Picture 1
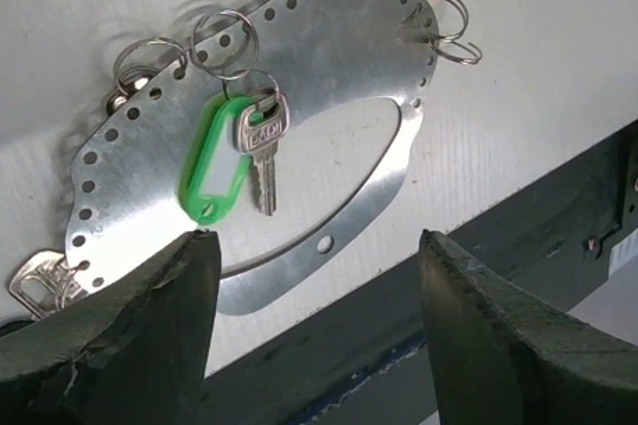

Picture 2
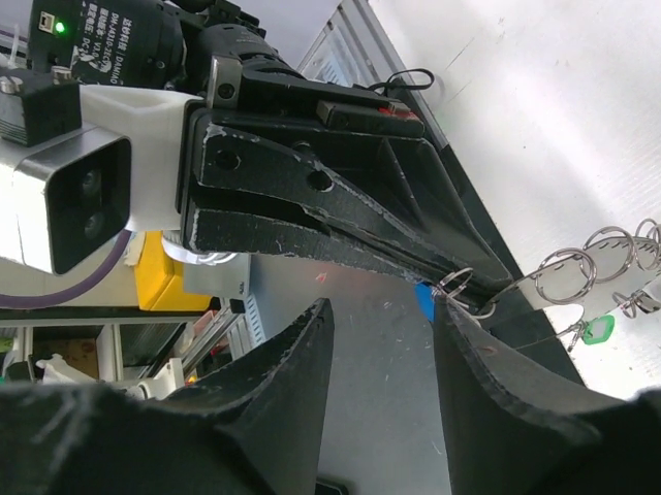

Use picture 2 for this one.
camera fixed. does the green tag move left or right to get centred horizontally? left
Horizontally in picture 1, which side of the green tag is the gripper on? right
